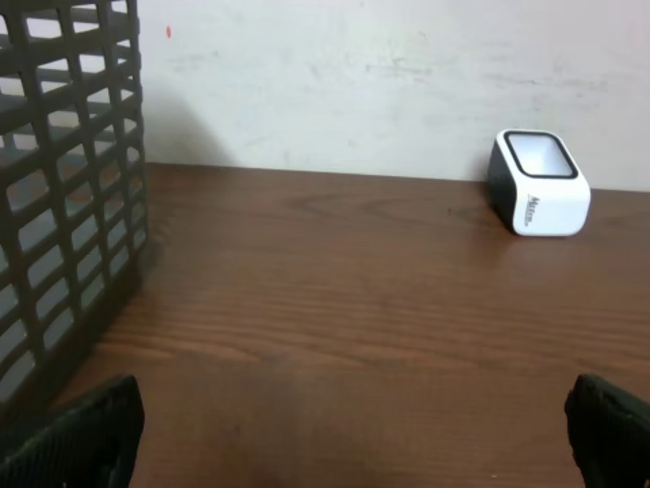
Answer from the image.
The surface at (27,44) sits 0.210 metres from the camera.
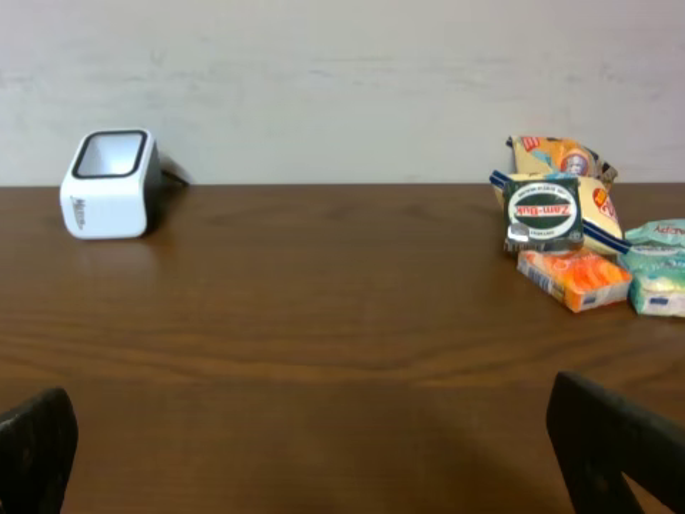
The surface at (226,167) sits 0.599 metres from the camera.
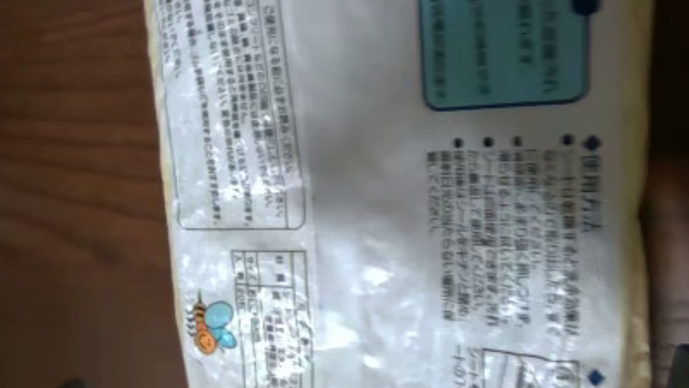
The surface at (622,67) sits 0.098 metres from the camera.
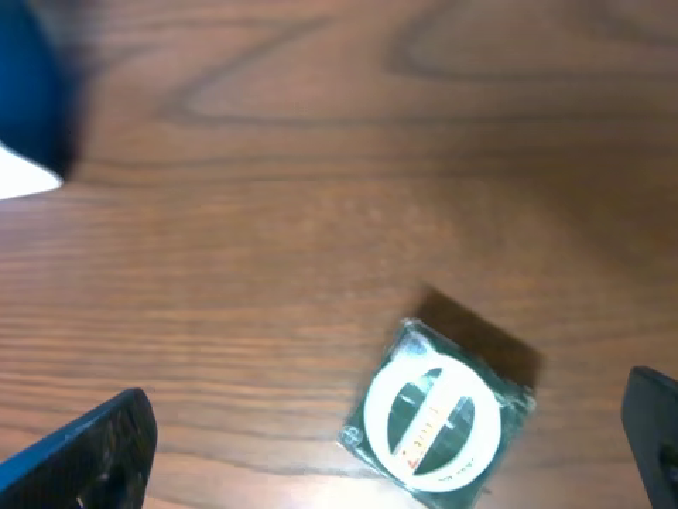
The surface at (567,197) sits 0.204 metres from the camera.
